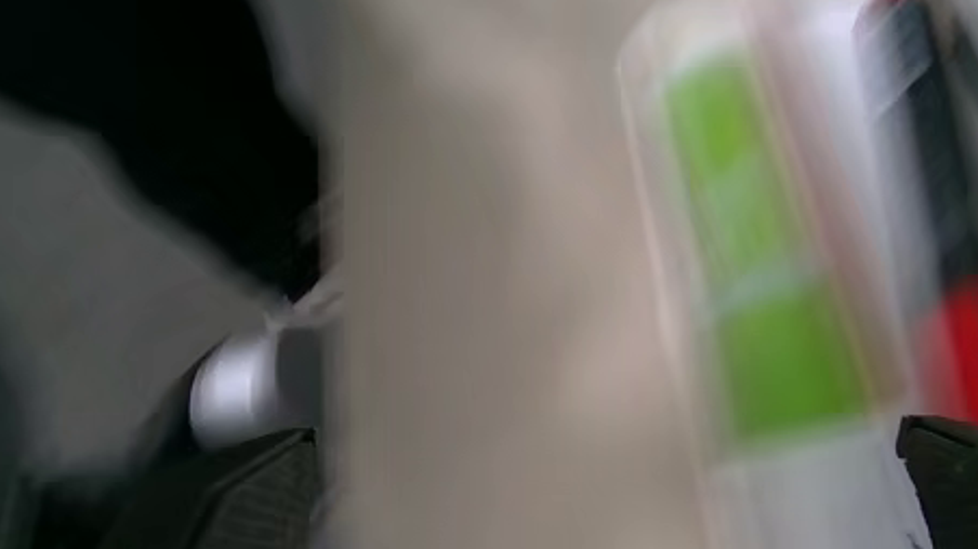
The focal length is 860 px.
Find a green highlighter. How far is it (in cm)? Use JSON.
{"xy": [790, 372], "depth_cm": 18.1}
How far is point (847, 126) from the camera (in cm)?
20.2
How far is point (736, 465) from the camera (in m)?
0.184
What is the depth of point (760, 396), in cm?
18.3
